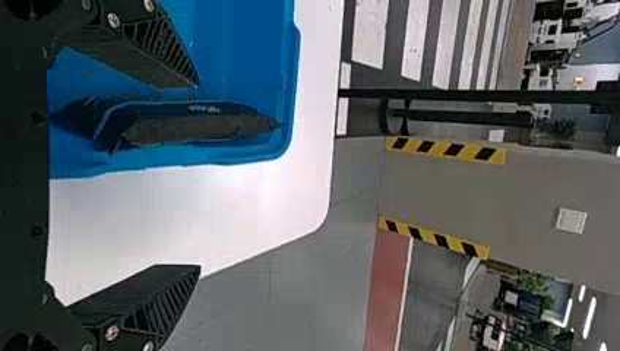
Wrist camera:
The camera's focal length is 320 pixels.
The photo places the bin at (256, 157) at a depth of 0.9 ft.
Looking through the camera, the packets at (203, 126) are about 0.7 ft away.
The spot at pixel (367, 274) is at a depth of 8.4 ft.
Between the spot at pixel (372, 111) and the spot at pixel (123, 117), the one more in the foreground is the spot at pixel (123, 117).
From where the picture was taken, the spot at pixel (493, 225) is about 6.5 ft away.
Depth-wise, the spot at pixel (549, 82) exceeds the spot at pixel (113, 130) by 21.8 ft.
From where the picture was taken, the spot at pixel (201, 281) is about 4.2 ft away.
